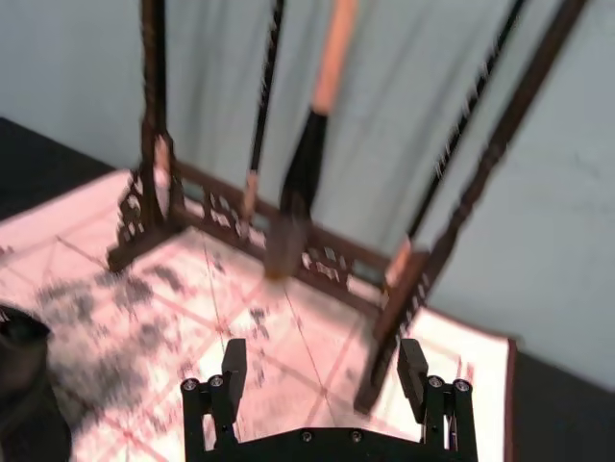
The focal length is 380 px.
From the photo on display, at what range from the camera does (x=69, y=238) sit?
37.3 cm

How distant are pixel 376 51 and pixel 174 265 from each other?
26.9cm

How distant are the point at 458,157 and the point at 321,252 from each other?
149 millimetres

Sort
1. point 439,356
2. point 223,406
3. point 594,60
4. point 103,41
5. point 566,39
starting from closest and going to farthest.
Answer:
point 223,406 → point 566,39 → point 594,60 → point 439,356 → point 103,41

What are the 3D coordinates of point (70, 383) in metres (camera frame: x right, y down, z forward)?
(-0.164, 0.107, 0.262)

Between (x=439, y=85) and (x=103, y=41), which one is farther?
(x=103, y=41)

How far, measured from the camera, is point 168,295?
1.121ft

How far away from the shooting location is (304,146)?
234 mm

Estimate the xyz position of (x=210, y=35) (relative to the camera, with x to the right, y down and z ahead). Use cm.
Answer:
(-9.2, -19.1, 36.7)

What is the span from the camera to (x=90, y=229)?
1.278ft

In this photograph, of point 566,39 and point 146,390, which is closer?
point 566,39

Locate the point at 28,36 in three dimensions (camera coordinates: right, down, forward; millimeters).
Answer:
(-348, -245, 472)

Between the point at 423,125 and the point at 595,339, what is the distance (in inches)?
10.09

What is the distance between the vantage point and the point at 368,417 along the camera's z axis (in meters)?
0.286

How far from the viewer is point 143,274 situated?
0.355m

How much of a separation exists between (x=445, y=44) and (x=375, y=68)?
0.057 m

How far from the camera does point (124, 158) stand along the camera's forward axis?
0.492m

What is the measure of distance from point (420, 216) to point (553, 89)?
0.158 meters

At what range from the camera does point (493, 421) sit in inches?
11.89

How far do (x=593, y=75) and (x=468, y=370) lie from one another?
254 millimetres

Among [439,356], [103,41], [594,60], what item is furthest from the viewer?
[103,41]

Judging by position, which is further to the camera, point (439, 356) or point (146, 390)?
point (439, 356)

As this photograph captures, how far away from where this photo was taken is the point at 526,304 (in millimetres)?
361
